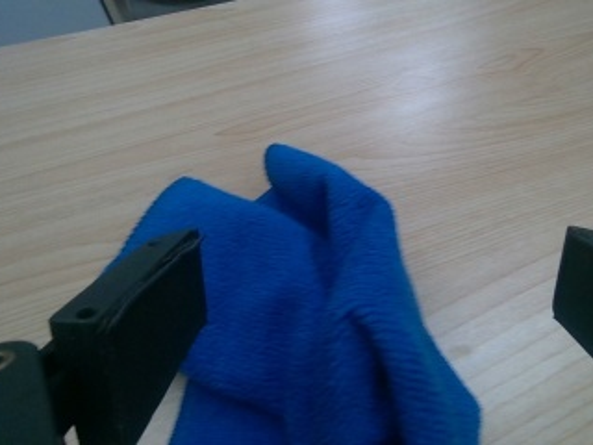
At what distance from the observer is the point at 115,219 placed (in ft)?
0.730

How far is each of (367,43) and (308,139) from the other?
0.123 metres

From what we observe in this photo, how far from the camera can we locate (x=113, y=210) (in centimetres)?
22.6

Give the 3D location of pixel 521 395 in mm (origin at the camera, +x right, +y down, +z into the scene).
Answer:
(88, 68, 148)

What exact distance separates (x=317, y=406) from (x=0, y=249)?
0.182m

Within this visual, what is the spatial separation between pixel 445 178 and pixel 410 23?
0.599ft

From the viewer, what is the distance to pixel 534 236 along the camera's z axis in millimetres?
191

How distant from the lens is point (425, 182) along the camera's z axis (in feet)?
0.721

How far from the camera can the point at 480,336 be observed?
16.4cm

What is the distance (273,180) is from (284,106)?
3.31 inches

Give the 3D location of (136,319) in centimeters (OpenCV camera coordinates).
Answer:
(-2.6, 1.6, 6.9)

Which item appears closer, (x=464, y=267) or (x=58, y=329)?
(x=58, y=329)

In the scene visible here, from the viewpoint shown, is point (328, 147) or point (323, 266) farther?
point (328, 147)

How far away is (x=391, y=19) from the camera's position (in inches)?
13.25

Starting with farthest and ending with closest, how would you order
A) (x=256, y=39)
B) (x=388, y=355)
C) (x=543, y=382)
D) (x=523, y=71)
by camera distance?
(x=256, y=39) > (x=523, y=71) > (x=543, y=382) > (x=388, y=355)

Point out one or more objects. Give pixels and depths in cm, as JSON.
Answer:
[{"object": "crumpled blue knitted cloth", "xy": [314, 306], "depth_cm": 16.3}]

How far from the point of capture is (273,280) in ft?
0.565

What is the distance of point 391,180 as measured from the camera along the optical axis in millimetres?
223
